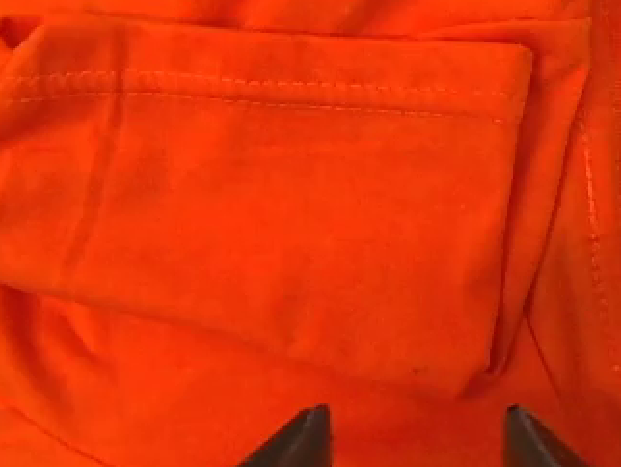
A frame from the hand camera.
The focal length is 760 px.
the point at 0,383 to the point at 107,87 straight line (m): 0.10
the point at 506,350 to the point at 242,431 straight line (m): 0.08
the point at 355,70 to the point at 432,415 straight line (m): 0.09
farther object (the point at 506,350 | the point at 242,431): point at 242,431
the point at 91,4 distance from lens (m): 0.23
distance camera to the point at 107,87 (m): 0.22
